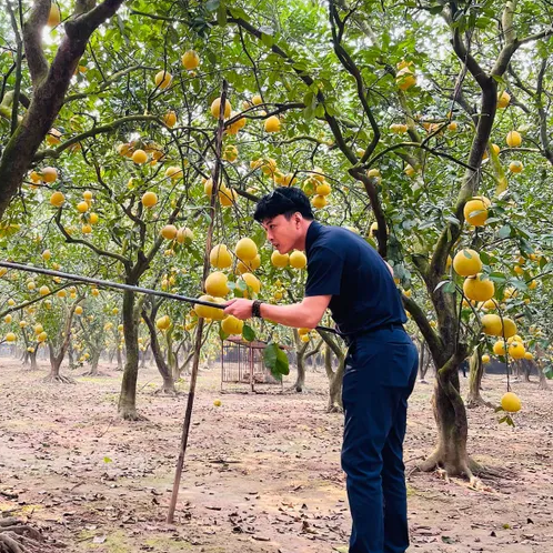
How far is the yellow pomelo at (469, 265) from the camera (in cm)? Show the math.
Opposite edges: (466, 248), (466, 278)
Real size: about 17.5 cm
Size in the image = 278 - 248 = 30 px
Focal length: about 600 px
Depth = focal length * real size / size in the image = 600 * 17.5 / 30 = 350.0 cm
